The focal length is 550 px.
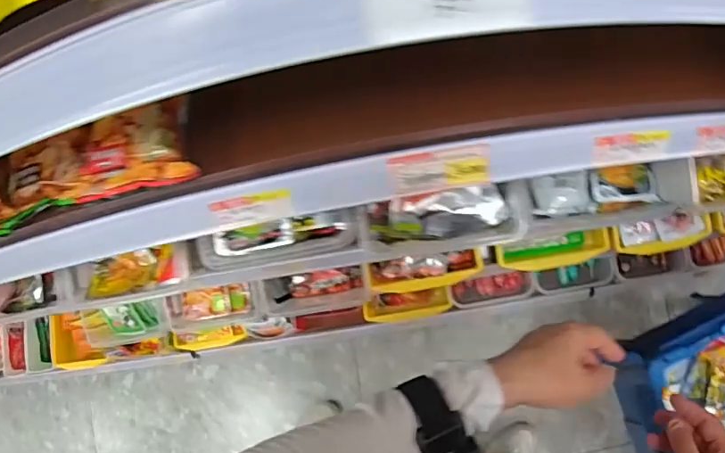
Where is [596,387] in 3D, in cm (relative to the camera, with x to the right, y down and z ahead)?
(17.3, 11.8, 36.7)

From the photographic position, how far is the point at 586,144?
37.6 cm

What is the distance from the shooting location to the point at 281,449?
0.998 ft

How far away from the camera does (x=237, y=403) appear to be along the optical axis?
4.362 ft

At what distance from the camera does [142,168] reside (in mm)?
364

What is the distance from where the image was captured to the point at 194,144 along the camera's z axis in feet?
1.34

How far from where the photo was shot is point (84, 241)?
413 mm

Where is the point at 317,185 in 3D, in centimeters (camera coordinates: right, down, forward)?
(-3.2, -2.9, 39.1)

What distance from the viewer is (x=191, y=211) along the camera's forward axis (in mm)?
403

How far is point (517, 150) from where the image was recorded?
0.38 meters

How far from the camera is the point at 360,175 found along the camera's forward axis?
1.268 ft
